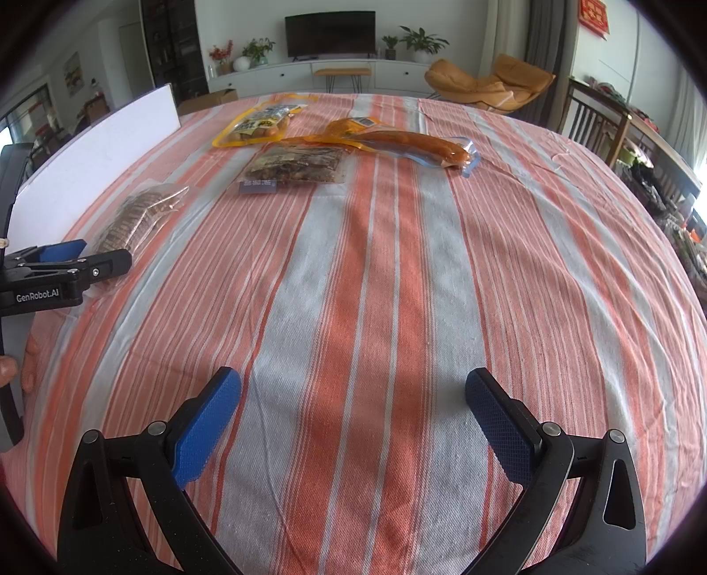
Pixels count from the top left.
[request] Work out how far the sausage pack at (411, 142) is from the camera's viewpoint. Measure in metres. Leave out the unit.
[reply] 0.213
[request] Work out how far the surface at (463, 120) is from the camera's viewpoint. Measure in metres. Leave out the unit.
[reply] 0.315
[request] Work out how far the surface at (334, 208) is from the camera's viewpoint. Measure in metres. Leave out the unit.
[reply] 0.177
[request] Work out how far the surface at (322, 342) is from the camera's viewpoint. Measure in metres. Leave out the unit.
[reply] 0.119
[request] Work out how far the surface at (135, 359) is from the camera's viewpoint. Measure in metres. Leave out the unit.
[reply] 0.110
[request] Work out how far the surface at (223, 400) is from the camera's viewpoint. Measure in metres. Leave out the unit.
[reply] 0.089
